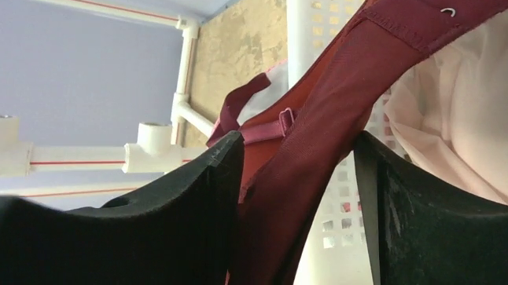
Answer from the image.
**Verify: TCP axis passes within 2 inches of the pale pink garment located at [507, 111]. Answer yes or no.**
No

